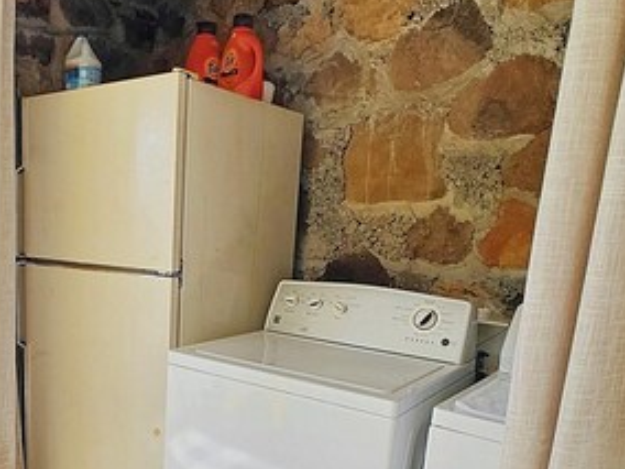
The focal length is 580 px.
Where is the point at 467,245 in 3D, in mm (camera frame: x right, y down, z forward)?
(484, 60, 2113)

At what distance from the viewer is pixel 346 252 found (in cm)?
230

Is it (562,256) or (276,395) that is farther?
(276,395)

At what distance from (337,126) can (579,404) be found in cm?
158

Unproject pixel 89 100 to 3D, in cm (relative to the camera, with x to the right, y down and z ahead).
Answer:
(-74, -44, 190)

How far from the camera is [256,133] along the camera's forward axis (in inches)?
82.3

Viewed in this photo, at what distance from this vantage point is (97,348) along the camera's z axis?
187 centimetres

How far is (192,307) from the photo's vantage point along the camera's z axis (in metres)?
1.82

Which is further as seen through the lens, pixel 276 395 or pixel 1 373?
pixel 1 373

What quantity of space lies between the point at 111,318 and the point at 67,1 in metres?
1.34

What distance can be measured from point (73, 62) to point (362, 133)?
107 cm

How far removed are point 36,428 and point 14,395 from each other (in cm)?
30

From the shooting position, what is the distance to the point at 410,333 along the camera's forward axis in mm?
1819

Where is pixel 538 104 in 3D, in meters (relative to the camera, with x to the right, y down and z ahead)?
(0.64, -0.36, 2.04)

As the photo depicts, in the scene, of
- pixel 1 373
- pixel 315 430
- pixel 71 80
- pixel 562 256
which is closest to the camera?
pixel 562 256

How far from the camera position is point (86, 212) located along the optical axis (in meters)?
1.90

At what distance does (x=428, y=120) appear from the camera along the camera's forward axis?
86.2 inches

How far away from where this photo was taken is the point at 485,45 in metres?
2.12

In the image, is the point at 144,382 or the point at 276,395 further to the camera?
the point at 144,382

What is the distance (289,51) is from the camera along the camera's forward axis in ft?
8.01

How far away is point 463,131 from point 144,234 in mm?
1094

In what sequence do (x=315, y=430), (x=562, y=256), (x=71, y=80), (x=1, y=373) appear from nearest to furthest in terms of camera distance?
(x=562, y=256), (x=315, y=430), (x=1, y=373), (x=71, y=80)

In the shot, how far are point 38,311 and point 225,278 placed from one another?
0.73 metres
